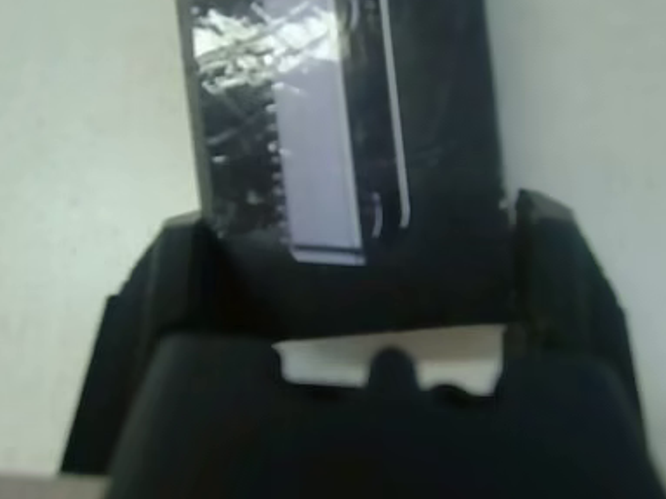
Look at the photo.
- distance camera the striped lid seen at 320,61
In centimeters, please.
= 9.2
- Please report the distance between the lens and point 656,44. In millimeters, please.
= 118
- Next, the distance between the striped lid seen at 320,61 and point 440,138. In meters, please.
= 0.025
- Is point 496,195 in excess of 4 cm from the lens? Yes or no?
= yes
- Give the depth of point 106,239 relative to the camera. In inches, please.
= 4.8
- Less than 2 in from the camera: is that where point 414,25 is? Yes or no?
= no
